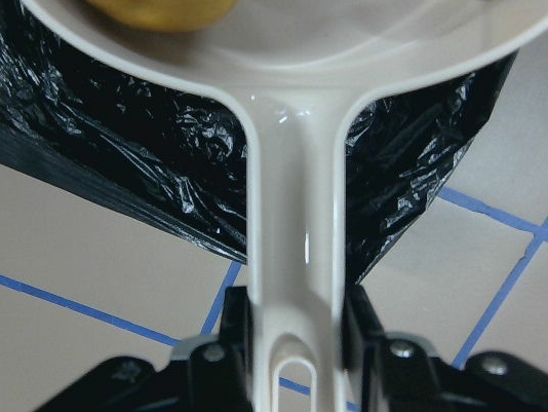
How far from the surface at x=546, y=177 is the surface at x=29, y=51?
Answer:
Approx. 15.9 inches.
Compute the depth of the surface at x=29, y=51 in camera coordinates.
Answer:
Approx. 11.1 inches.
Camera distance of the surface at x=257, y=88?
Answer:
Approx. 6.0 inches.
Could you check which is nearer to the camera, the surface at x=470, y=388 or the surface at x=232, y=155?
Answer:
The surface at x=470, y=388.
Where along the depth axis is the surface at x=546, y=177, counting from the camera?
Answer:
Approx. 16.2 inches.
